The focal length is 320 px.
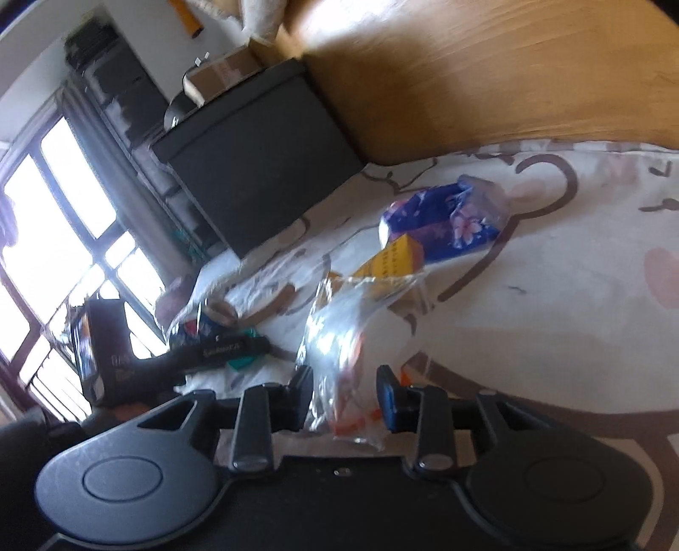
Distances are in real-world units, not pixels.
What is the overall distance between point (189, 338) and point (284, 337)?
15.8 cm

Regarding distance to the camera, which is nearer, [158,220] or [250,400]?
[250,400]

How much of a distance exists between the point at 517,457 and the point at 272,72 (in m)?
0.72

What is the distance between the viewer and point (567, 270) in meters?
0.16

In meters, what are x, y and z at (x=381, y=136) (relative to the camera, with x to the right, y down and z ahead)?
(0.066, -0.307, 0.554)

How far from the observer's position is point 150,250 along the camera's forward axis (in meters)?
1.66

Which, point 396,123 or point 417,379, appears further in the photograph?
point 396,123

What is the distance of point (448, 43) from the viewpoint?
273mm

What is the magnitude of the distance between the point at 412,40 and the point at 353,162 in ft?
1.18

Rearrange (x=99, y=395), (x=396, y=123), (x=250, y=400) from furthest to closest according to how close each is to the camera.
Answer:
1. (x=396, y=123)
2. (x=99, y=395)
3. (x=250, y=400)

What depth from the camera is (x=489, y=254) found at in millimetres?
223

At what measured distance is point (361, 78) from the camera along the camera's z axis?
45.9 cm

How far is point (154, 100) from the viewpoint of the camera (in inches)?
39.39

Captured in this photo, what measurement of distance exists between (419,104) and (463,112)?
0.285ft

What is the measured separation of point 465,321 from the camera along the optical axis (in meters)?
0.19

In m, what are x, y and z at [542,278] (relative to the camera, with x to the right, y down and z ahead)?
(0.122, -0.011, 0.171)

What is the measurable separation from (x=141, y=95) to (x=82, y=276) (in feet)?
4.51

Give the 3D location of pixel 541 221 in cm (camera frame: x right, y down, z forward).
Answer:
(15.4, -5.9, 21.1)

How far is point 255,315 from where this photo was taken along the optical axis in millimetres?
390

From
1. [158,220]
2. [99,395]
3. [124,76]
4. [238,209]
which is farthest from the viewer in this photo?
[158,220]

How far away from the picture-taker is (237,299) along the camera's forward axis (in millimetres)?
519

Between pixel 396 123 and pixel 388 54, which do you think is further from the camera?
pixel 396 123

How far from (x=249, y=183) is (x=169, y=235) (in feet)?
4.47
